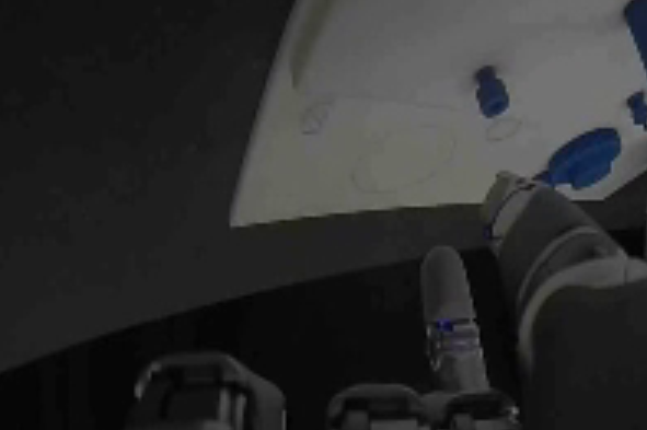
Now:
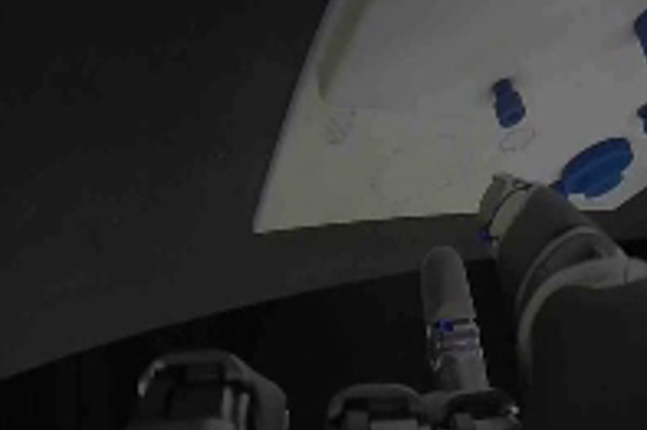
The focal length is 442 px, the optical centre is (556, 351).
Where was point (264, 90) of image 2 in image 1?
[236, 80]
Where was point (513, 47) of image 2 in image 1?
[499, 33]
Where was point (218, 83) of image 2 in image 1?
[188, 74]
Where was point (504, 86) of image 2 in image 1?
[487, 74]
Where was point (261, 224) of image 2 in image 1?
[236, 218]
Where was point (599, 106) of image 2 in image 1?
[586, 95]
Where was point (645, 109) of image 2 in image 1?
[634, 99]
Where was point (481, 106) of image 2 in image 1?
[464, 95]
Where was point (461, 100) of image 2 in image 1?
[444, 88]
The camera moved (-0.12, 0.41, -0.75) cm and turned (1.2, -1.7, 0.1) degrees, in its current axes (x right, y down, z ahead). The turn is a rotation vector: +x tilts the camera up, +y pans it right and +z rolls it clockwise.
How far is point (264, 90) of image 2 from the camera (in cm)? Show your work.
In image 1: (236, 80)
Lens distortion: too large to triangulate
Depth by eye ~ 14.7 cm
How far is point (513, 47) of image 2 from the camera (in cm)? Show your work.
In image 1: (499, 33)
Lens distortion: too large to triangulate
Depth by eye ~ 16.8 cm
